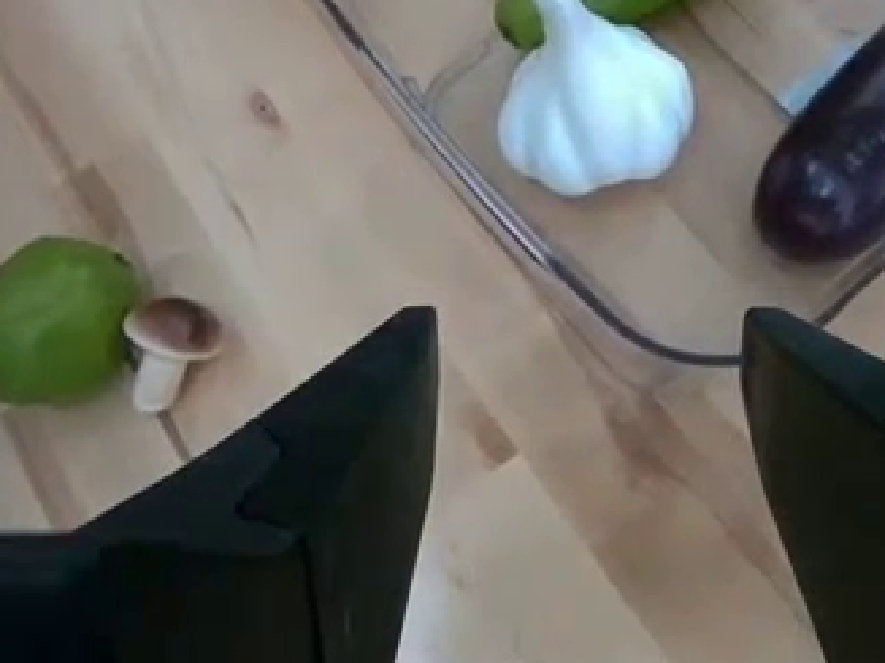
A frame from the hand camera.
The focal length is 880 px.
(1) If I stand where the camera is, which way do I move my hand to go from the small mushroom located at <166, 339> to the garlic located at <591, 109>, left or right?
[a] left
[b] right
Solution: b
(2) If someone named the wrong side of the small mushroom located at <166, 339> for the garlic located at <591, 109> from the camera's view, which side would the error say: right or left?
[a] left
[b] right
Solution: a
